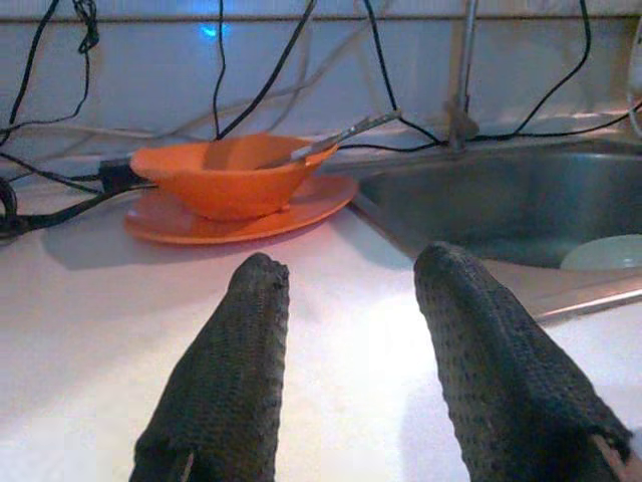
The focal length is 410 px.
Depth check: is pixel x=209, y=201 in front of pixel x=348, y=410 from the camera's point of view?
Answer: no
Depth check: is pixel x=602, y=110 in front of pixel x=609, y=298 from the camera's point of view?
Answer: no
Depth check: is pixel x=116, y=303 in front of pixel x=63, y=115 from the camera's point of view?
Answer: yes
